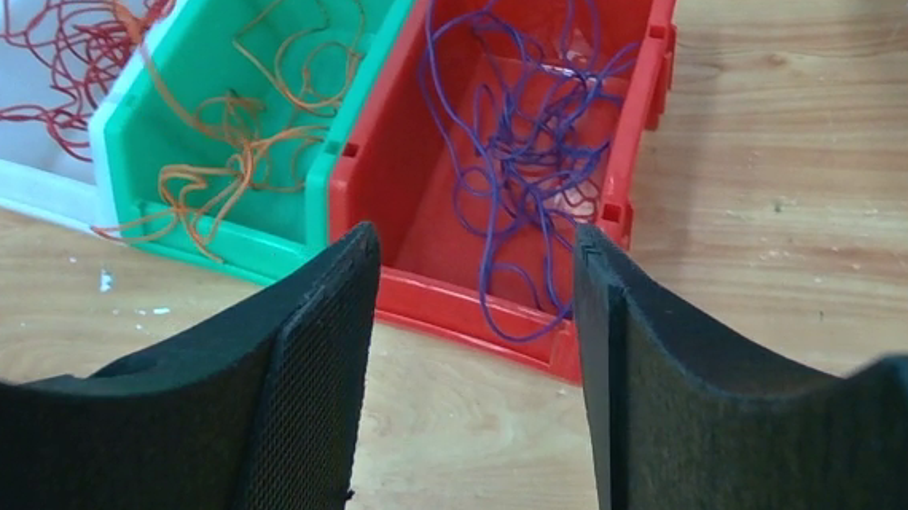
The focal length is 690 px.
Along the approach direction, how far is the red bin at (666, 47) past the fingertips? 14.7 cm
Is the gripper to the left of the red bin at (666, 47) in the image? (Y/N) Y
